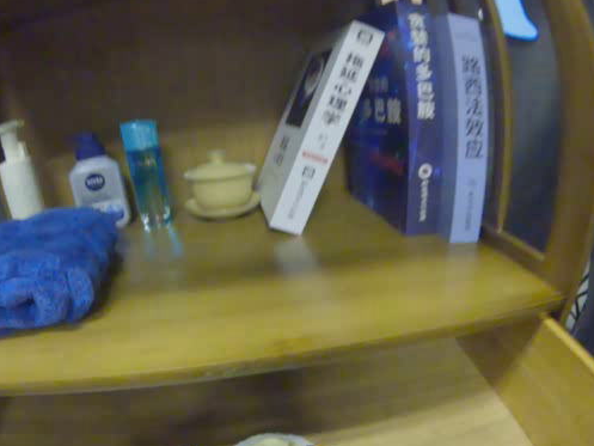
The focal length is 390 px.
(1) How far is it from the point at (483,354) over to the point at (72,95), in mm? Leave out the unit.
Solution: 570
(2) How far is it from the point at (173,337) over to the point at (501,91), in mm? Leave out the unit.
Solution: 342
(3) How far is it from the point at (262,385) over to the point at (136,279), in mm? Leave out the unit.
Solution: 147
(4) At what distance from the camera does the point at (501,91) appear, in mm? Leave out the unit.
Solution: 291
